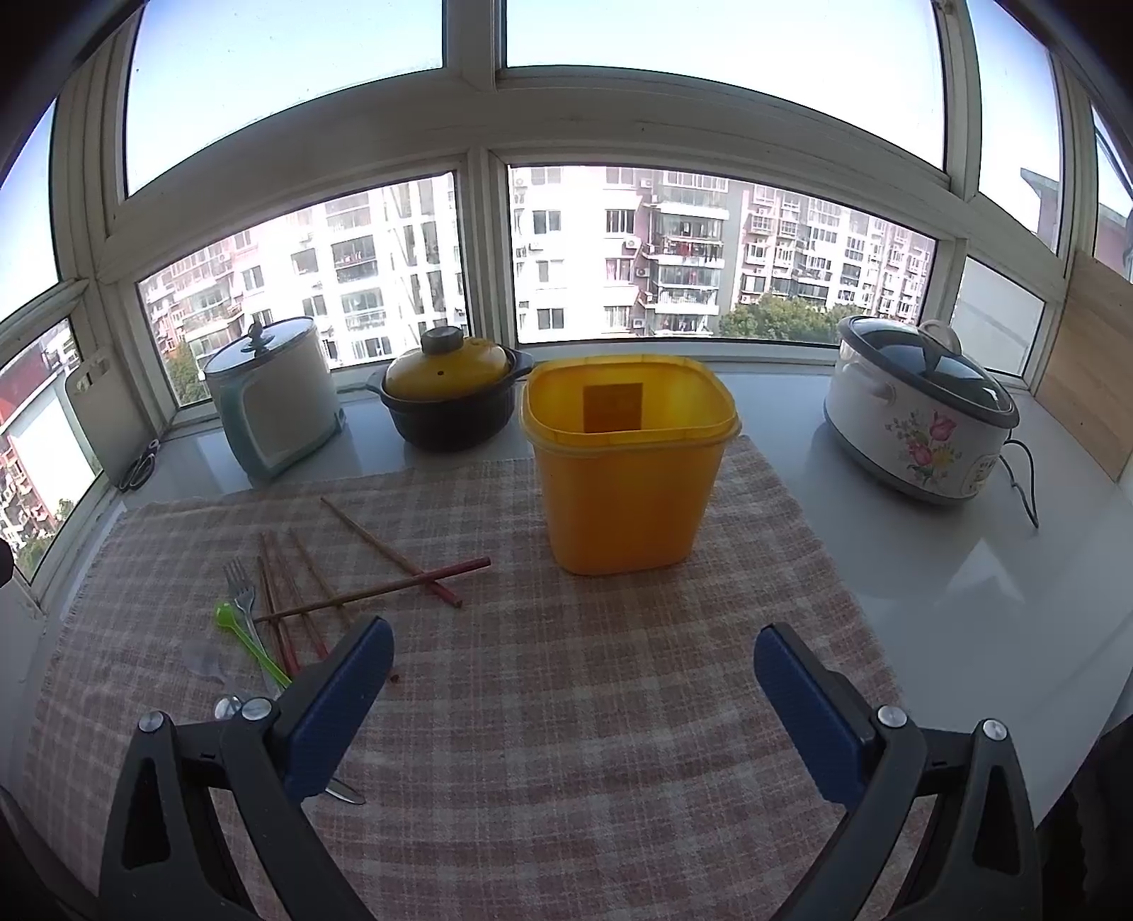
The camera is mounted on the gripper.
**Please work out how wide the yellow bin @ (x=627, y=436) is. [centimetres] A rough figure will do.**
12 centimetres

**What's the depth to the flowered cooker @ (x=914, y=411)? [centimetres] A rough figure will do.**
34 centimetres

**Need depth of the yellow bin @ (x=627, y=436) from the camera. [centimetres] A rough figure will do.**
25 centimetres

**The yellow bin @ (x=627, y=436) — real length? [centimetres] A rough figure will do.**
17 centimetres

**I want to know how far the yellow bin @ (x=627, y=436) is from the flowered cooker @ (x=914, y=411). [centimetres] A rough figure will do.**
34 centimetres

